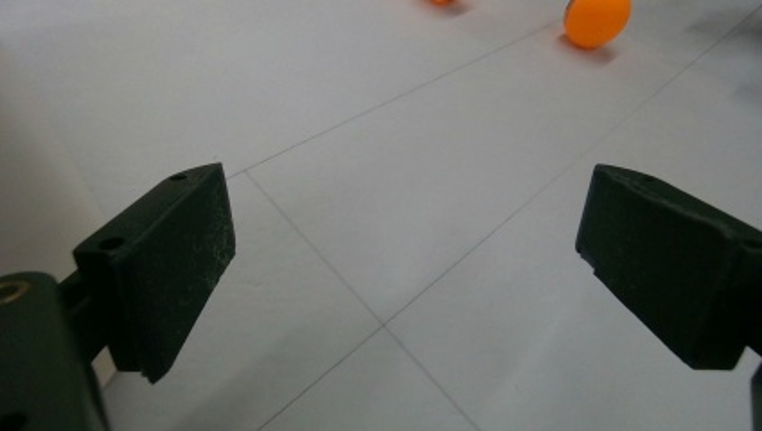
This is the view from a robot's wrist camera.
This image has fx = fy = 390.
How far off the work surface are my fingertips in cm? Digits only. 4.8
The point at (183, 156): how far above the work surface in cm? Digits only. 0.0
